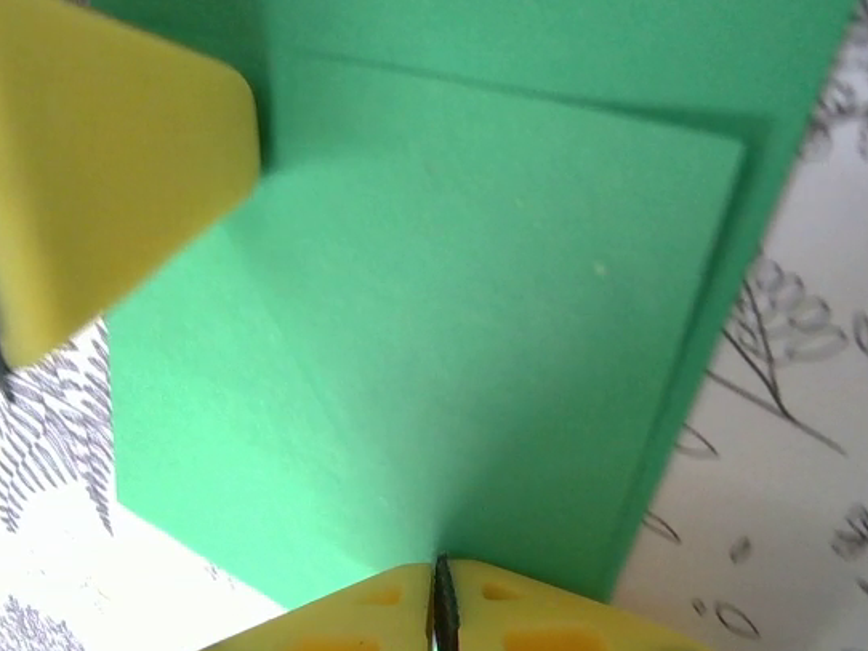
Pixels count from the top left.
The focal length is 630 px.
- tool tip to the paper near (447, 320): 4.2 centimeters
